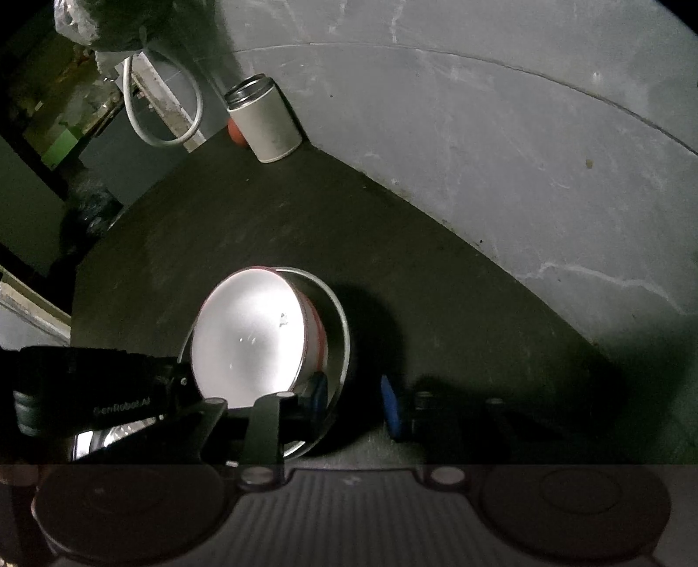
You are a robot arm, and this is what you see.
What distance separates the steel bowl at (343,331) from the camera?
about 158 millimetres
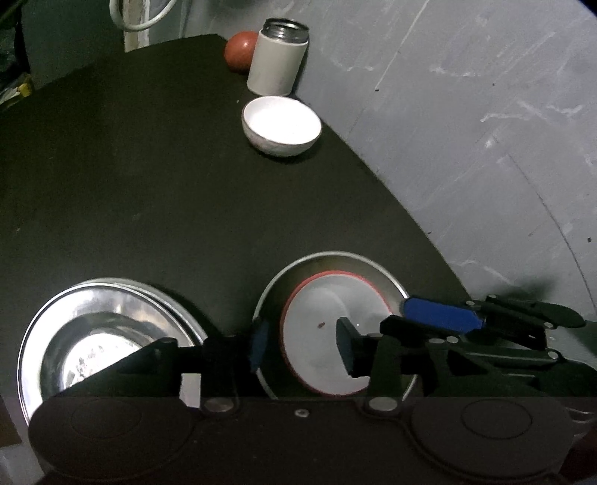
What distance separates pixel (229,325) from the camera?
about 212 millimetres
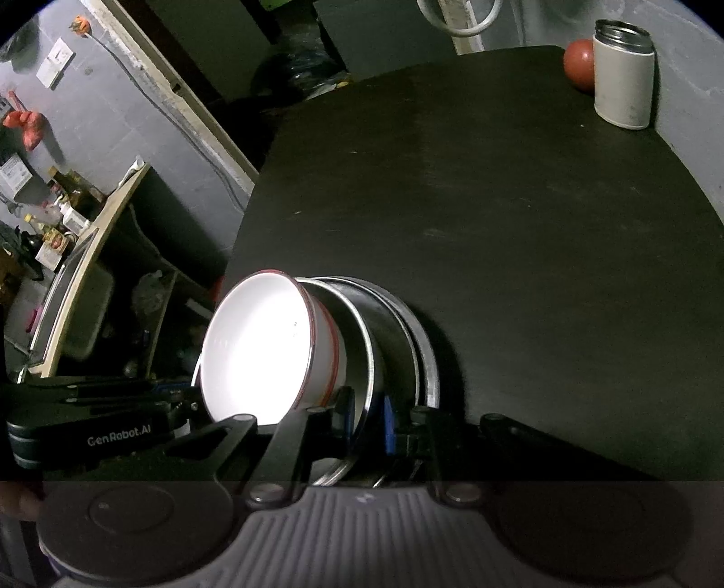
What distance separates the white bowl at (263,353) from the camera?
about 174 millimetres
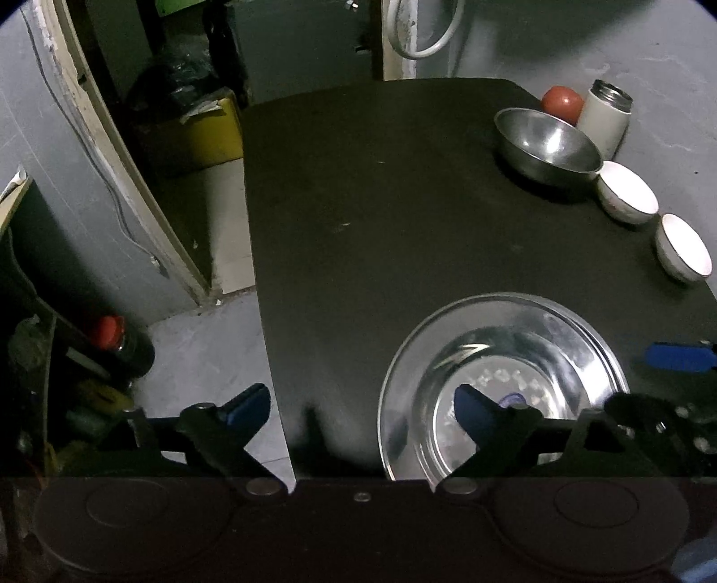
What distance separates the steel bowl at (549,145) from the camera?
about 311 millimetres
